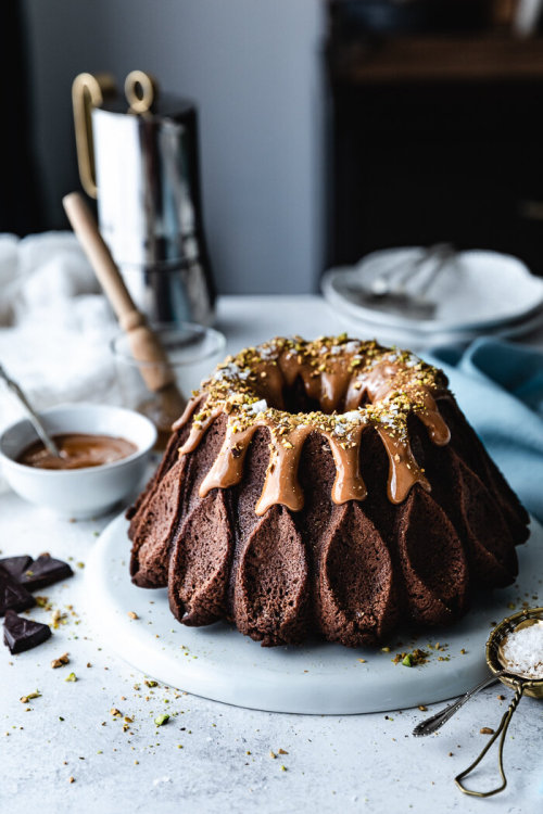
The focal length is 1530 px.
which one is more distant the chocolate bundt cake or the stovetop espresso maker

the stovetop espresso maker

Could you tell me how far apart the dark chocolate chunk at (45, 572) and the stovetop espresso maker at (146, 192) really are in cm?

~38.2 centimetres

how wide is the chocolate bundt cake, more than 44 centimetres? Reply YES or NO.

NO

